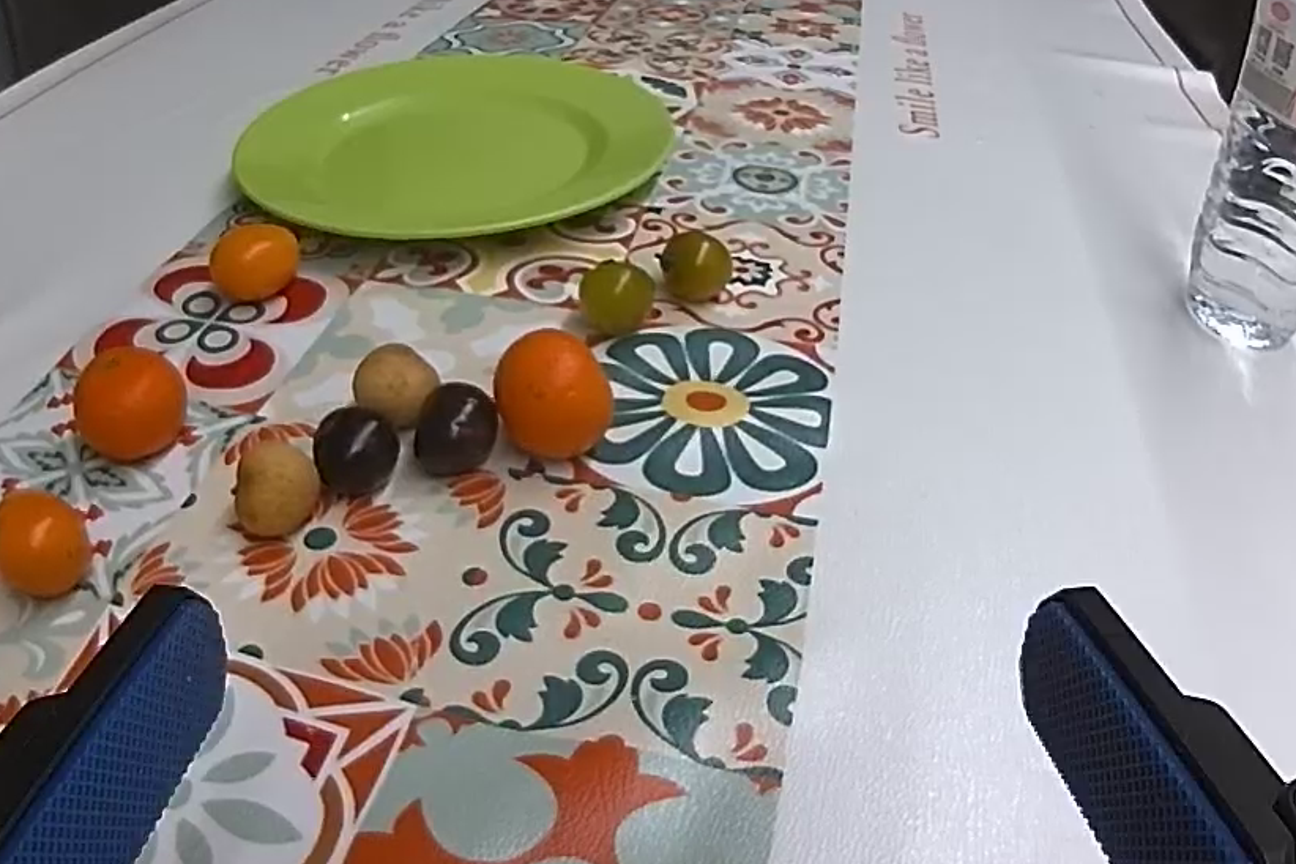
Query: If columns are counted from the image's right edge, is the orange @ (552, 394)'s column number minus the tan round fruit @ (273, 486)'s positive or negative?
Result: Negative
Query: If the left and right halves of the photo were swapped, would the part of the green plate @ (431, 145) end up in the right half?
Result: Yes
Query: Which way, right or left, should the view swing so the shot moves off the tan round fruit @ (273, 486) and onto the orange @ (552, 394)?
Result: Right
